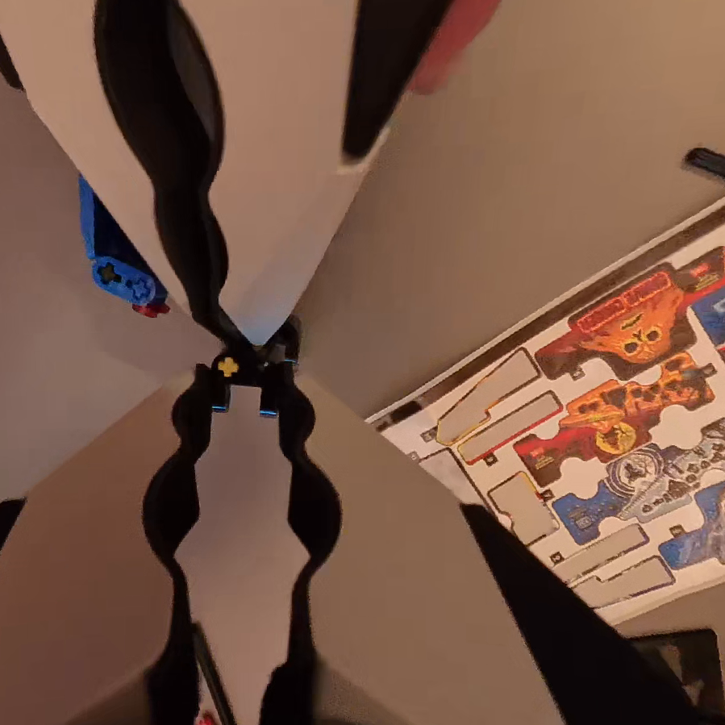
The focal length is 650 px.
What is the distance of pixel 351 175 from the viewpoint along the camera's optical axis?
0.316 ft

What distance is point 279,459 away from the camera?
0.23 meters

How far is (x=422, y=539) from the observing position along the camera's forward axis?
8.8cm

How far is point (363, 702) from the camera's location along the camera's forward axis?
2.56 inches

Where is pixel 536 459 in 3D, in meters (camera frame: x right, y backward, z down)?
(0.053, -0.223, 0.033)

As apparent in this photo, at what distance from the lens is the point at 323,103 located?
8.8cm

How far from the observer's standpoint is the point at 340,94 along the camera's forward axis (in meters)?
0.09

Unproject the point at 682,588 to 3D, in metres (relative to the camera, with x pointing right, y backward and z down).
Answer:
(0.101, -0.229, 0.076)

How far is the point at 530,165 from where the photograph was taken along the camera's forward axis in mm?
207

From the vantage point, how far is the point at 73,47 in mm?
95

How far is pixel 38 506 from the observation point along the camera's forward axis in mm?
83
